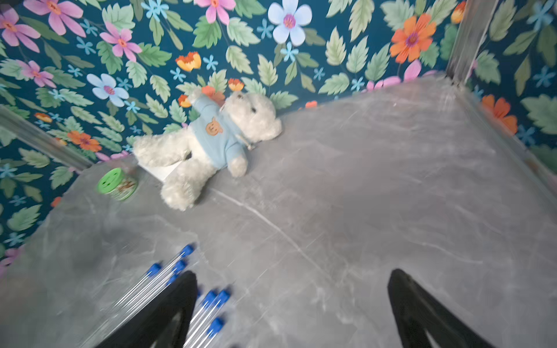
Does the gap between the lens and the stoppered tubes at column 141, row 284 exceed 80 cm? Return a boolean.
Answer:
False
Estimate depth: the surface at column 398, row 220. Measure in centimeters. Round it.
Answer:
It's 29 cm away.
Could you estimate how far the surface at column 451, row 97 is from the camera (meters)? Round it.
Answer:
Estimated at 0.39 m.
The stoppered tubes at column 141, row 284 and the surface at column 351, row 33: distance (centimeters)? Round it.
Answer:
Estimated: 61 cm.
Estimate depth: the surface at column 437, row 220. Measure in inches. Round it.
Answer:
It's about 11 in away.
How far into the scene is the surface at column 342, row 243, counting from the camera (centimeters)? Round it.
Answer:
Estimated at 29 cm.
